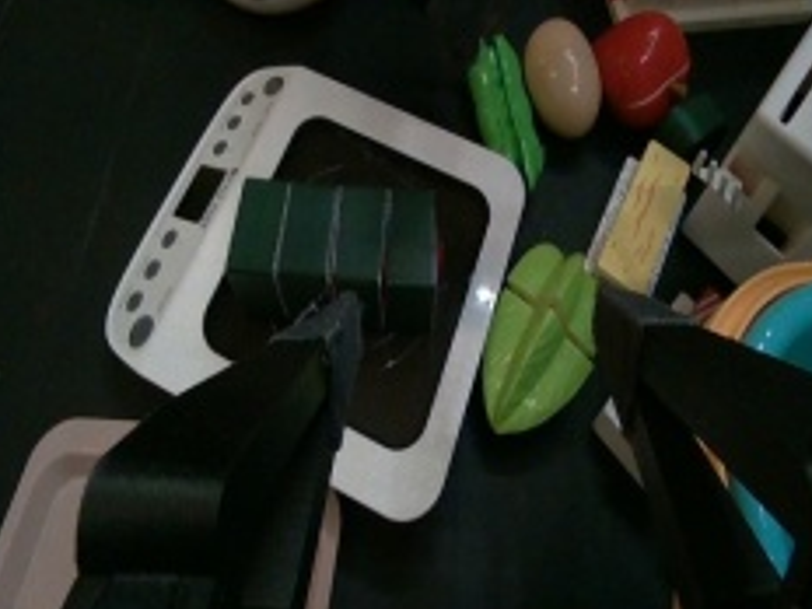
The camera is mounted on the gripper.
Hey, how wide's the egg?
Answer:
Approx. 4.1 centimeters
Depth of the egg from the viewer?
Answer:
Approx. 32.0 centimeters
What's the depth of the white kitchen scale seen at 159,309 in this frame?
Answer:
Approx. 25.7 centimeters
